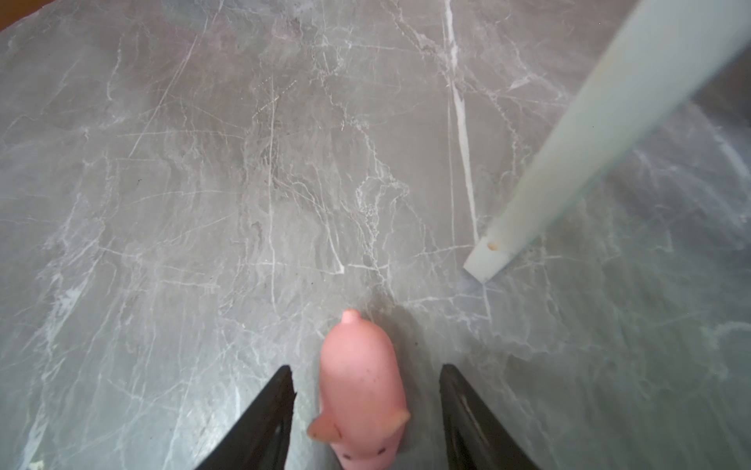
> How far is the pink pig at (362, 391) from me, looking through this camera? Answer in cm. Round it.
9 centimetres
